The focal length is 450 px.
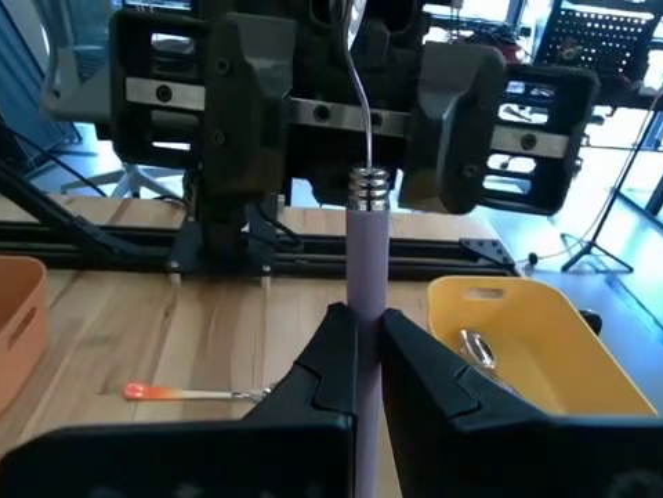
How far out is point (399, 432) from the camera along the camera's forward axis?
81mm

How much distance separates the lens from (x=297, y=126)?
6.93 inches

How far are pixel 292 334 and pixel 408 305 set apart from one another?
15.0cm

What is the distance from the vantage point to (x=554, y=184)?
0.179 m

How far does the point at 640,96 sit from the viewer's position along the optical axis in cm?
204.9

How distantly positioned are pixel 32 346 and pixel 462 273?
1.565 ft

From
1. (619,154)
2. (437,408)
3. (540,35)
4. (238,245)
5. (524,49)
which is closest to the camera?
(437,408)

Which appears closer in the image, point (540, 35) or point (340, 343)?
point (340, 343)

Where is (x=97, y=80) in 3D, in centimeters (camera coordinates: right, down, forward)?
(-49.9, -35.8, 94.9)

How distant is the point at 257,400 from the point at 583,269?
7.651 feet

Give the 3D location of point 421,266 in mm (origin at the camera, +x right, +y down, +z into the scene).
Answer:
(119, 23, 589)

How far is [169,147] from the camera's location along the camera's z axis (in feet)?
0.621

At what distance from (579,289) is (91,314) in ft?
7.234

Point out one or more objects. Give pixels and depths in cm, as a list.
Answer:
- gold spoon (475, 345): 46.7 cm
- lavender-handled spoon (365, 237): 9.7 cm

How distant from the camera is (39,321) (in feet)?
1.314

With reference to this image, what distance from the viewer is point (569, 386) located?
0.422 metres

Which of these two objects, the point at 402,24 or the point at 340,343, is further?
the point at 402,24

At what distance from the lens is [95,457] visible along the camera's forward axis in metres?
0.034
